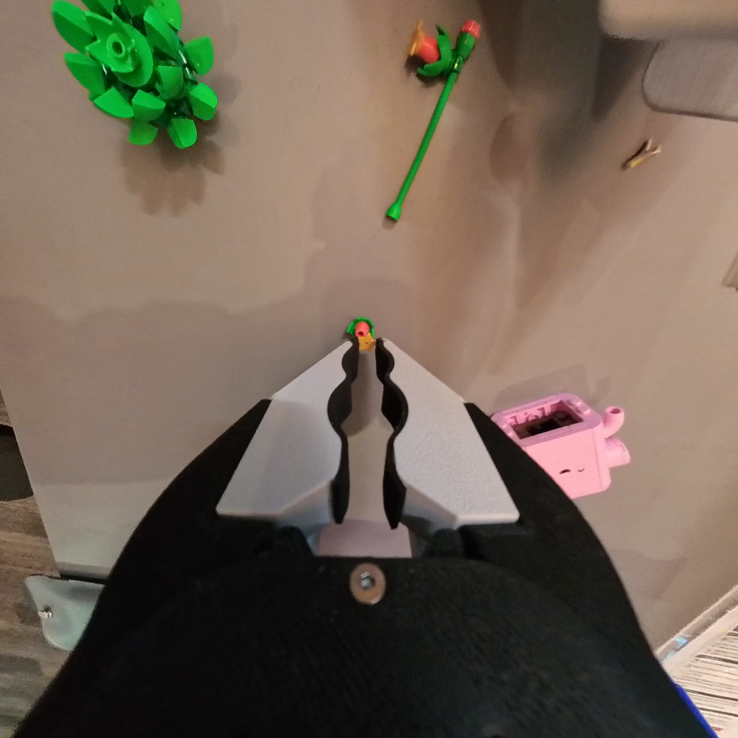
[INFO] lens-to-stem located at <440, 107> distance: 12.8 centimeters.
[INFO] the pink pot located at <559, 443> z-depth: 15.5 centimeters.
[INFO] the leafy green plant located at <135, 75> depth: 10.5 centimeters.
[INFO] the point at <614, 363> depth estimate: 17.4 centimeters.
[INFO] nearest pick (the point at <419, 398>, the point at <230, 371>): The point at <419, 398>.
[INFO] measured depth of the point at <148, 524>: 6.2 centimeters.
